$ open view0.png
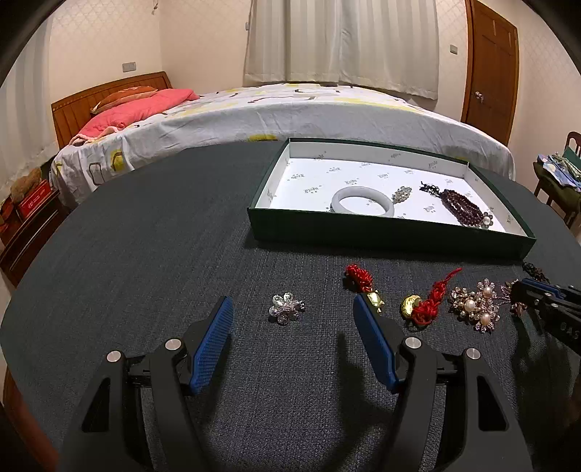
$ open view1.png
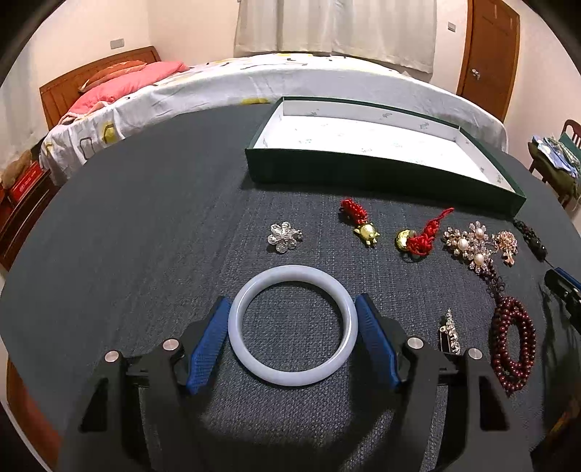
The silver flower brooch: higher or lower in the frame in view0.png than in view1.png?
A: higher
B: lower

B

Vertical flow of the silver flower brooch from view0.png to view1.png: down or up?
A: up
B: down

A

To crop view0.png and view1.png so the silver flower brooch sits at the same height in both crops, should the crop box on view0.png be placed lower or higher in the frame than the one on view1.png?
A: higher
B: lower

B

